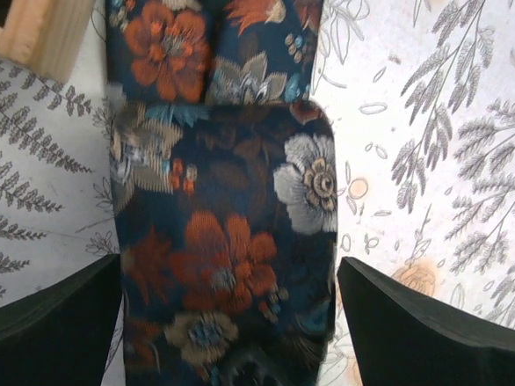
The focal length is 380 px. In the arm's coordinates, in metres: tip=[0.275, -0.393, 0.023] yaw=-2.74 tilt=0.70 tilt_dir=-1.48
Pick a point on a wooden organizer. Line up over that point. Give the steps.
Wooden organizer: at (38, 37)
Spot straight below the gripper: (232, 262)
Error right in the image ≈ -0.055 m
Error up in the image ≈ 0.071 m
Image right, in the arm's axes = (cos(yaw), sin(yaw)) = (cos(-2.74), sin(-2.74)) = (-0.920, -0.391)
Image up, in the arm's axes = (-sin(yaw), cos(yaw)) = (0.391, -0.920)
Move = error right × image right + error up × image up = -0.055 × (-0.920, -0.391) + 0.071 × (0.391, -0.920) = (0.078, -0.044) m
Target = tip + move = (0.275, -0.393) + (0.078, -0.044) = (0.353, -0.437) m
Length of the move = √(0.078² + (-0.044)²) = 0.090 m
Lined up before the move (within 0.02 m)? 0.090 ≥ 0.02, so no
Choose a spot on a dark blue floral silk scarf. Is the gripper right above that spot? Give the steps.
Dark blue floral silk scarf: at (221, 149)
Spot straight below the gripper: (232, 262)
Error right in the image ≈ -0.013 m
Error up in the image ≈ 0.046 m
Image right, in the arm's axes = (cos(yaw), sin(yaw)) = (cos(-2.74), sin(-2.74)) = (-0.920, -0.391)
Image up, in the arm's axes = (-sin(yaw), cos(yaw)) = (0.391, -0.920)
Move = error right × image right + error up × image up = -0.013 × (-0.920, -0.391) + 0.046 × (0.391, -0.920) = (0.030, -0.037) m
Target = tip + move = (0.275, -0.393) + (0.030, -0.037) = (0.305, -0.430) m
Length of the move = √(0.030² + (-0.037)²) = 0.048 m
Lined up (within 0.02 m)? 0.048 ≥ 0.02, so no
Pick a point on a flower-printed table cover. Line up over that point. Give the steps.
Flower-printed table cover: at (460, 85)
Spot straight below the gripper: (232, 262)
Error right in the image ≈ 0.106 m
Error up in the image ≈ 0.071 m
Image right, in the arm's axes = (cos(yaw), sin(yaw)) = (cos(-2.74), sin(-2.74)) = (-0.920, -0.391)
Image up, in the arm's axes = (-sin(yaw), cos(yaw)) = (0.391, -0.920)
Move = error right × image right + error up × image up = 0.106 × (-0.920, -0.391) + 0.071 × (0.391, -0.920) = (-0.070, -0.107) m
Target = tip + move = (0.275, -0.393) + (-0.070, -0.107) = (0.205, -0.500) m
Length of the move = √((-0.070)² + (-0.107)²) = 0.128 m
Lined up before the move (within 0.02 m)? 0.128 ≥ 0.02, so no
